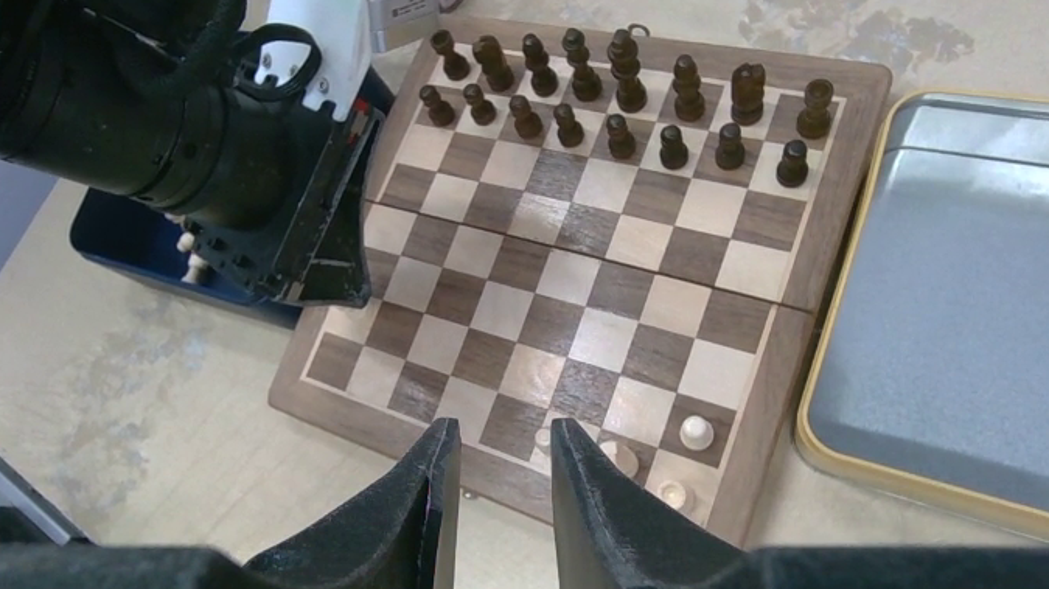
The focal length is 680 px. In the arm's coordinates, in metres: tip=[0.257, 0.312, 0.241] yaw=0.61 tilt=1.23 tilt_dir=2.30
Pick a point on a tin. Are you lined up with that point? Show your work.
Tin: at (990, 274)
Spot straight below the gripper: (647, 517)
Offset right in the picture: about 0.178 m
Offset up in the picture: about 0.113 m
Picture right, in the arm's axes = (cos(yaw), sin(yaw)) = (cos(0.61), sin(0.61)) = (0.820, 0.573)
Picture up, in the arm's axes = (-sin(yaw), cos(yaw)) = (-0.573, 0.820)
Move = offset right * picture right + offset up * picture up = 0.178 * (0.820, 0.573) + 0.113 * (-0.573, 0.820) = (0.081, 0.195) m
Target = tip + move = (0.257, 0.312) + (0.081, 0.195) = (0.338, 0.507) m
Length of the move = sqrt(0.081^2 + 0.195^2) = 0.211 m
Lined up (within 0.02 m)? 0.211 >= 0.02, so no
